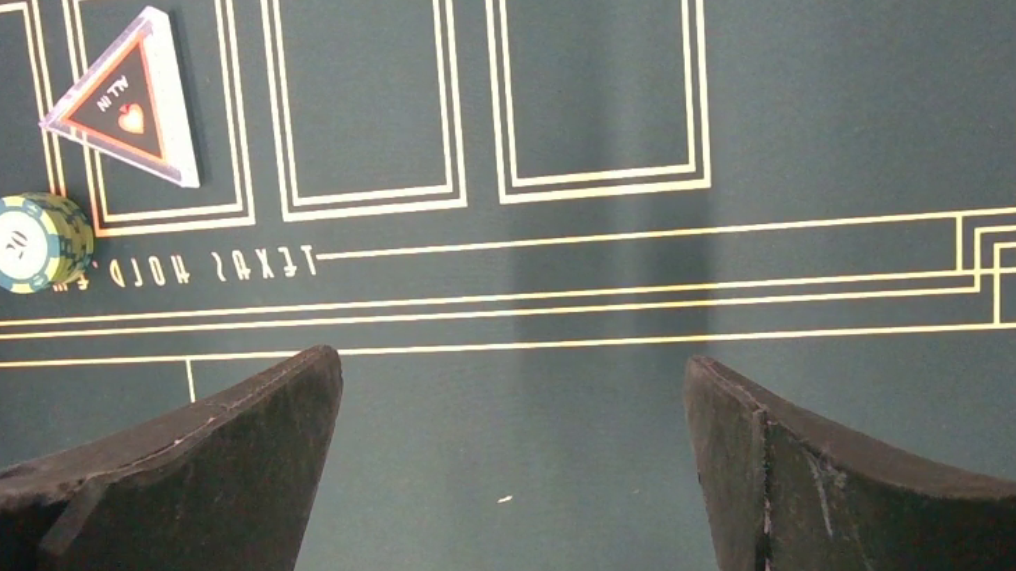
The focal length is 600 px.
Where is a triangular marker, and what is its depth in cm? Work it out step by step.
Pixel: (118, 113)
Opposite edges: (118, 158), (171, 31)
Size in the image = sqrt((171 - 118)^2 + (158 - 31)^2) = 138 px
Physical size ≈ 5.7 cm
Depth = focal length * physical size / size in the image = 600 * 5.7 / 138 = 24.8 cm
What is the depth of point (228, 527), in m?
0.10
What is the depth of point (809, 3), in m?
0.20
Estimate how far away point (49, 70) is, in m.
0.26
